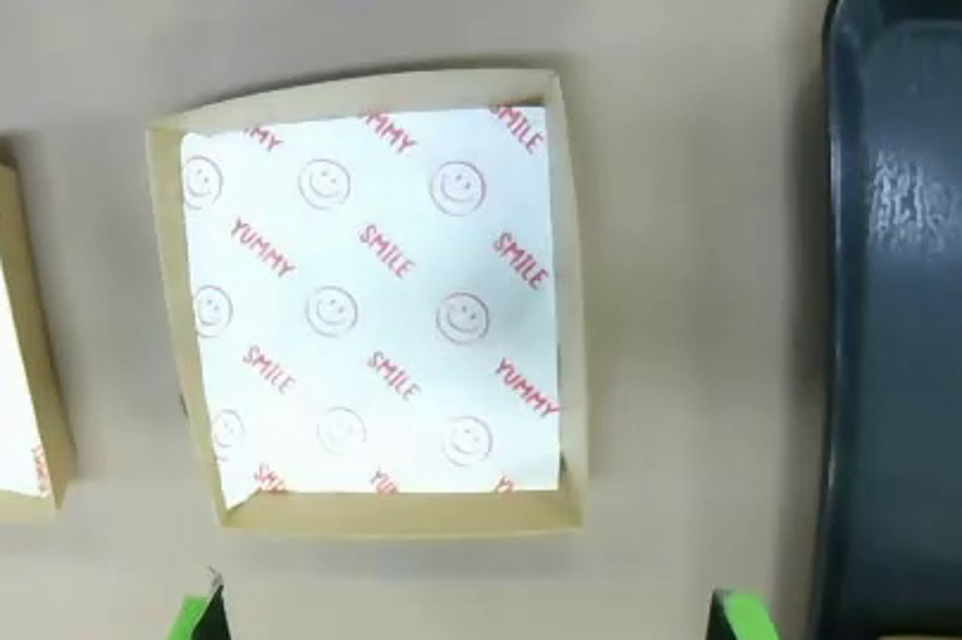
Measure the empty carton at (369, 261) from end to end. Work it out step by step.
Actual size ≈ 15.6 cm
Endpoints: (352, 79), (397, 536)
Size in pixels = √((397 - 352)² + (536 - 79)²) = 459 px
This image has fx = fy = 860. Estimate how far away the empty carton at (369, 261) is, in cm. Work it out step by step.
Depth = focal length · actual size / size in pixels = 860 · 15.6 / 459 = 29.2 cm
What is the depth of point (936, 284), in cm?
25.1
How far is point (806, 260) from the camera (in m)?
0.262
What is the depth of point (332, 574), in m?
0.329
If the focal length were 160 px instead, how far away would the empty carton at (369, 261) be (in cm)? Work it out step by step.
Depth = focal length · actual size / size in pixels = 160 · 15.6 / 459 = 5.4 cm
